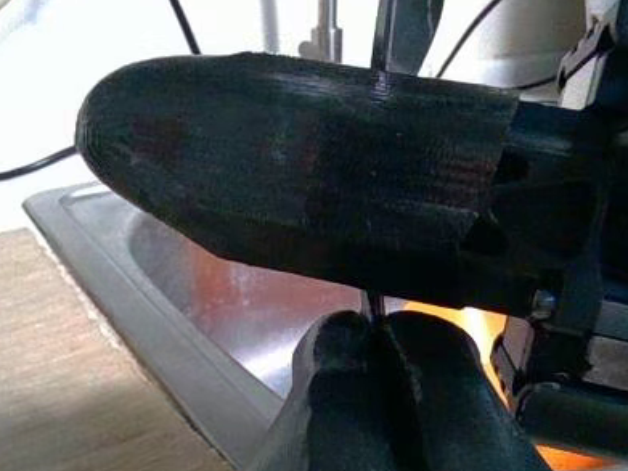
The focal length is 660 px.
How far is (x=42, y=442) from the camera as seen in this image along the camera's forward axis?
20.7cm

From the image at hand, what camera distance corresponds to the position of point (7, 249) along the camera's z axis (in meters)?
0.358

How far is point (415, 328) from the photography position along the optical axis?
96mm

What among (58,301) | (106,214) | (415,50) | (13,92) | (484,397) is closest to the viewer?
(484,397)

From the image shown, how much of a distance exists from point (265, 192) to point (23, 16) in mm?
458

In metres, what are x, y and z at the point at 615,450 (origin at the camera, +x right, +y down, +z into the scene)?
(0.042, 0.030, 0.086)

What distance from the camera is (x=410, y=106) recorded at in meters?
0.089

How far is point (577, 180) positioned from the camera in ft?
0.284

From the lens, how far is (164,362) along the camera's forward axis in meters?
0.249

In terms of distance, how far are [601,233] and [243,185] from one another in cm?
4.9

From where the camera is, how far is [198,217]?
3.64 inches

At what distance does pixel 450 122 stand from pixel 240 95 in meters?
0.029

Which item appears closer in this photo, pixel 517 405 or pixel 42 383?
pixel 517 405

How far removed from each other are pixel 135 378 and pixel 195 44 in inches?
11.32

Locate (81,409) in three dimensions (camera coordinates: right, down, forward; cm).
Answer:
(-8.2, 6.1, 22.3)

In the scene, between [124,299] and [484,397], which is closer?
[484,397]

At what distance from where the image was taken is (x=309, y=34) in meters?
0.607

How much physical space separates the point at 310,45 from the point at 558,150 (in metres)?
0.494

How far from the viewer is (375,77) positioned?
0.303 ft

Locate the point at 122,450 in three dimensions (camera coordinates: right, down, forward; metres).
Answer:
(-0.061, 0.069, 0.202)

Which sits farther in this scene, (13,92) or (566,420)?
(13,92)

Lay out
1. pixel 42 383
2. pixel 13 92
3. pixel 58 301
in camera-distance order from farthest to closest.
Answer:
pixel 13 92
pixel 58 301
pixel 42 383

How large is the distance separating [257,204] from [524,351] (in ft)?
0.140
